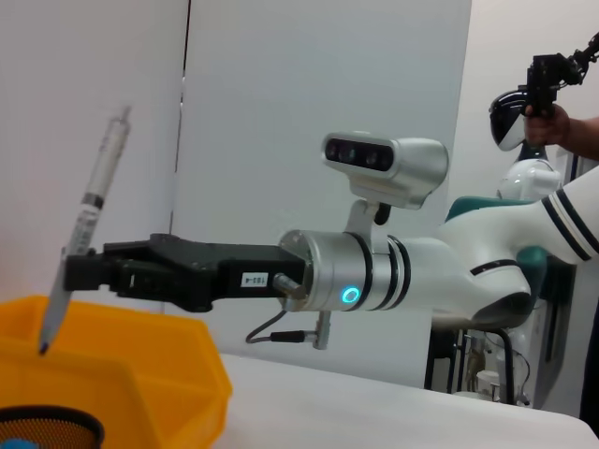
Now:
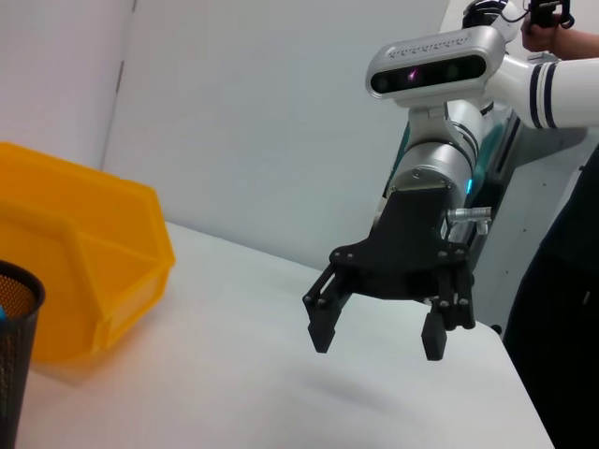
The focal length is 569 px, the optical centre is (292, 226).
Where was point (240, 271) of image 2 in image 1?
[302, 395]
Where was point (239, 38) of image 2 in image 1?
[271, 174]
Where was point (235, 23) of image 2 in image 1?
[266, 162]
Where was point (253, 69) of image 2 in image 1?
[288, 199]
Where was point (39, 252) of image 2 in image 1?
[100, 396]
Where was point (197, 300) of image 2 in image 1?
[260, 430]
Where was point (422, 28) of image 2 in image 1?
[438, 135]
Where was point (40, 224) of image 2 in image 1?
[99, 368]
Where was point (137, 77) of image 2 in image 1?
[185, 224]
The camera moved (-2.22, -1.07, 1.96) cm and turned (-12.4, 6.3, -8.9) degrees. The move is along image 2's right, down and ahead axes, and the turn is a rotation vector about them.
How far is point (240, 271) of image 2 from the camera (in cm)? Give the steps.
In image 1: (302, 395)
Lens distortion: small
With the camera's turn undone = (302, 395) rotated by (12.4, -6.3, 8.9) degrees = (224, 263)
Shift in x = 224 - 240 = -16 px
Pixels from centre = 224 - 292 = -68 px
Depth = (focal length · move right - pixels from centre · move ahead) / shift = (569 · (-2.22) - (-68) · 1.96) / (-16) = (-1263.18 - (-133.28)) / (-16) = -1129.9 / (-16) = 70.6 cm
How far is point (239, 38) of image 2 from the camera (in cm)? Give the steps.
In image 1: (271, 174)
Lens distortion: small
With the camera's turn undone = (271, 174) rotated by (12.4, -6.3, 8.9) degrees = (224, 37)
Shift in x = 224 - 239 = -15 px
Pixels from centre = 224 - 292 = -68 px
Depth = (focal length · move right - pixels from centre · move ahead) / shift = (569 · (-2.22) - (-68) · 1.96) / (-15) = (-1263.18 - (-133.28)) / (-15) = -1129.9 / (-15) = 75.3 cm
